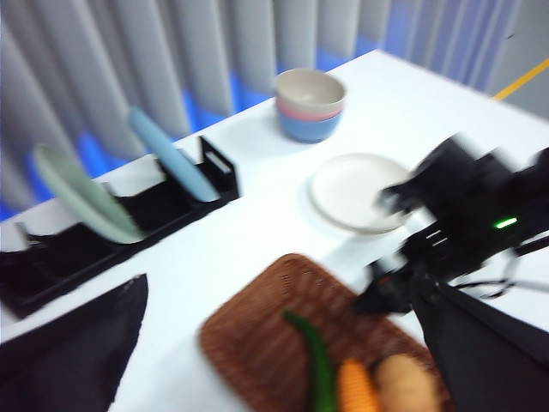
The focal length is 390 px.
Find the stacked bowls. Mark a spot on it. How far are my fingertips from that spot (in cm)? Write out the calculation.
Where the fingertips would meet: at (280, 285), depth ≈ 13.3 cm
Stacked bowls: at (310, 105), depth ≈ 75.8 cm
Forward = object depth - fingertip depth = 75.8 - 13.3 = 62.5 cm
Right of the fingertips ≈ 5.8 cm
Down from the fingertips ≈ -22.4 cm
Total distance = √(forward² + right² + down²) = √(62.5² + 5.8² + (-22.4)²) = 66.6 cm
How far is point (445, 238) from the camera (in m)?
0.383
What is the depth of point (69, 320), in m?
0.096
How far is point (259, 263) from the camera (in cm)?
64.1
